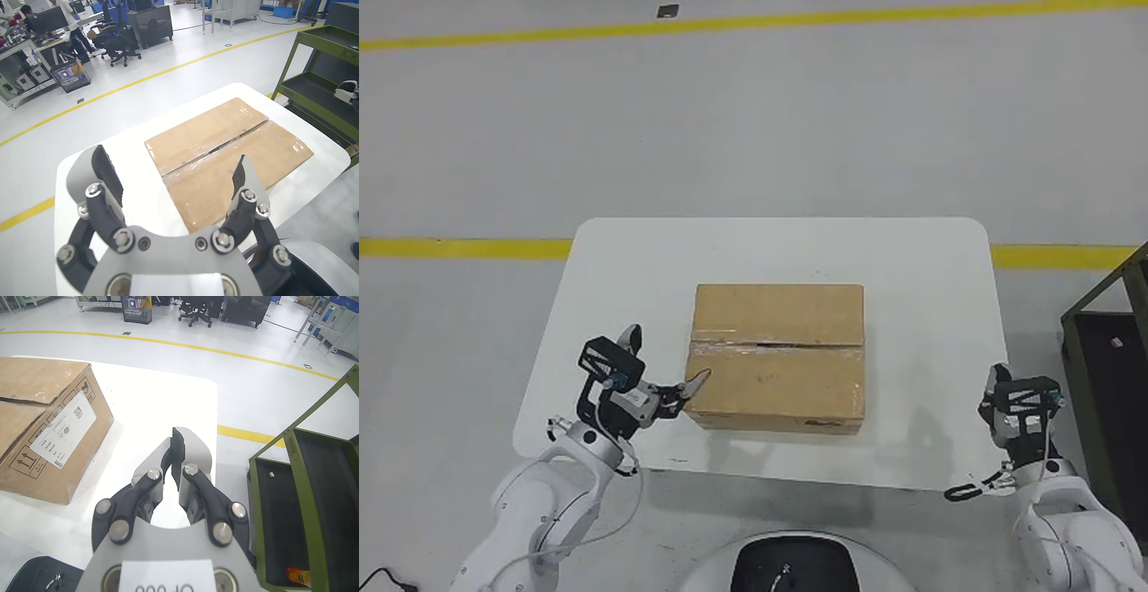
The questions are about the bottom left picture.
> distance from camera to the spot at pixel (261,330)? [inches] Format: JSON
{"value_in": 104.0}
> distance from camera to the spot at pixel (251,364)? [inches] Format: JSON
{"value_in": 73.6}
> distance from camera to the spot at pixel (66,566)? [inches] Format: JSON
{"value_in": 17.0}
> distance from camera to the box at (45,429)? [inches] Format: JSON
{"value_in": 7.7}
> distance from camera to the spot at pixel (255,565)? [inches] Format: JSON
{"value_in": 26.8}
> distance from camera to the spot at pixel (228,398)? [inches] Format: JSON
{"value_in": 57.2}
